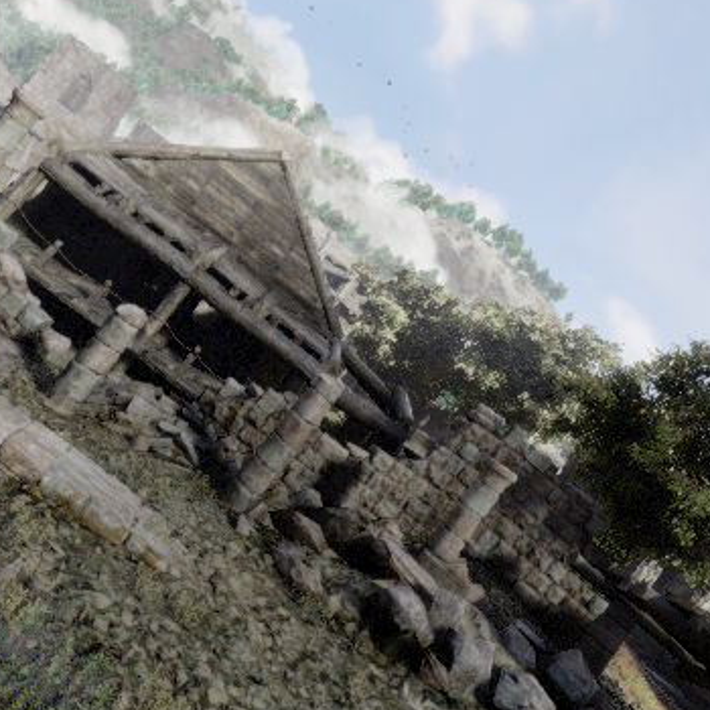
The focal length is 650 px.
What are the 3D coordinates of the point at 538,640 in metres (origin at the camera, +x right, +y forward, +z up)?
(3.15, 12.33, -5.04)

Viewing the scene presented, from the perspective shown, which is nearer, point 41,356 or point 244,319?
point 41,356

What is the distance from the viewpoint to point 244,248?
17918 mm

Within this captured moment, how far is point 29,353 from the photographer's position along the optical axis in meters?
12.4

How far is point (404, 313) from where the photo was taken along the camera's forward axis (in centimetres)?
2818

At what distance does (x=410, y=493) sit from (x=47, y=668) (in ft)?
32.5

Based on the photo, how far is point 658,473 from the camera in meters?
13.5

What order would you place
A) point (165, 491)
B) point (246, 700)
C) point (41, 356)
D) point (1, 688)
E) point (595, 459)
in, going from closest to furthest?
point (1, 688) → point (246, 700) → point (165, 491) → point (41, 356) → point (595, 459)

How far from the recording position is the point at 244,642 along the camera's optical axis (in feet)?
25.0

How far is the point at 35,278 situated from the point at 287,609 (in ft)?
33.2

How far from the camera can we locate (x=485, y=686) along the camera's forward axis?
9615 mm

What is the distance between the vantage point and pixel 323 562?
416 inches

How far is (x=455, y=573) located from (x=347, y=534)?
92.5 inches

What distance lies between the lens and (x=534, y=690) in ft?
32.2

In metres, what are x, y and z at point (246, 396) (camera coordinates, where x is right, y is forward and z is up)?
(-2.41, 13.92, -0.88)

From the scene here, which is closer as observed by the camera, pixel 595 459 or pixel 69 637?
pixel 69 637

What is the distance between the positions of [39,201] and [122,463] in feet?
32.6

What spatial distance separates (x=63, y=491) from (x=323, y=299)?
37.6 feet

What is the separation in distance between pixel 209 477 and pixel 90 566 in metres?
4.76

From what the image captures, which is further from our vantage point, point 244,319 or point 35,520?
point 244,319

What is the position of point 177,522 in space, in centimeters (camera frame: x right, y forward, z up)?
(-262, 927, -242)

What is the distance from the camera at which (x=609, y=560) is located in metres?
15.5

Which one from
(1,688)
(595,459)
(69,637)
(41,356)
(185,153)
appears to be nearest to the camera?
(1,688)
